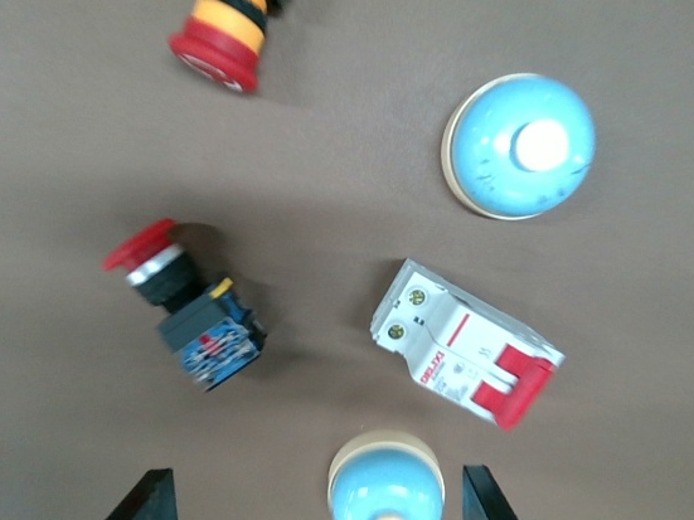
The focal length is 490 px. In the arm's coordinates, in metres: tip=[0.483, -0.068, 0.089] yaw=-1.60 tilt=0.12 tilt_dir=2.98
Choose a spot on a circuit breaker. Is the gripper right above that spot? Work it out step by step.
Circuit breaker: at (467, 359)
Spot straight below the gripper: (330, 367)
Error right in the picture: about 0.056 m
Error up in the picture: about 0.029 m
Picture right, in the arm's axes = (cos(yaw), sin(yaw)) = (cos(-1.60), sin(-1.60)) = (-0.029, -1.000)
Picture up, in the arm's axes = (-sin(yaw), cos(yaw)) = (1.000, -0.029)
Move = error right * picture right + error up * picture up = 0.056 * (-0.029, -1.000) + 0.029 * (1.000, -0.029) = (0.027, -0.057) m
Goal = tip + move = (0.483, -0.068) + (0.027, -0.057) = (0.510, -0.125) m
Distance to move = sqrt(0.027^2 + (-0.057)^2) = 0.063 m
Lined up (within 0.02 m)? 0.063 >= 0.02, so no
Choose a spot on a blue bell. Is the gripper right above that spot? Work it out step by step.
Blue bell: at (386, 494)
Spot straight below the gripper: (330, 367)
Error right in the picture: about 0.028 m
Error up in the picture: about -0.053 m
Picture right, in the arm's axes = (cos(yaw), sin(yaw)) = (cos(-1.60), sin(-1.60)) = (-0.029, -1.000)
Picture up, in the arm's axes = (-sin(yaw), cos(yaw)) = (1.000, -0.029)
Move = error right * picture right + error up * picture up = 0.028 * (-0.029, -1.000) + (-0.053) * (1.000, -0.029) = (-0.054, -0.026) m
Goal = tip + move = (0.483, -0.068) + (-0.054, -0.026) = (0.429, -0.094) m
Distance to move = sqrt((-0.054)^2 + (-0.026)^2) = 0.060 m
Lined up (within 0.02 m)? 0.060 >= 0.02, so no
